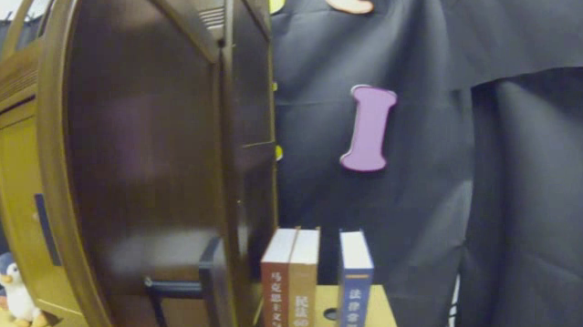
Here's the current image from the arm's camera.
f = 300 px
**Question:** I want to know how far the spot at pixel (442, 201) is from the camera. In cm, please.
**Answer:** It's roughly 89.0 cm from the lens.

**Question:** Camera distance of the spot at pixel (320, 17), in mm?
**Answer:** About 872 mm from the camera.

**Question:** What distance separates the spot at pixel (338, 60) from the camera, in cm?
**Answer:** Maybe 88.6 cm.

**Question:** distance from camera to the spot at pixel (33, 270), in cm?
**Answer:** I'd say 40.4 cm.

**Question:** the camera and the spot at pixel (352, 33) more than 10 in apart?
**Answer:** Yes.

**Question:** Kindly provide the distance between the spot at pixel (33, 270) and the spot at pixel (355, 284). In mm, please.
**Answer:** Somewhere around 655 mm.

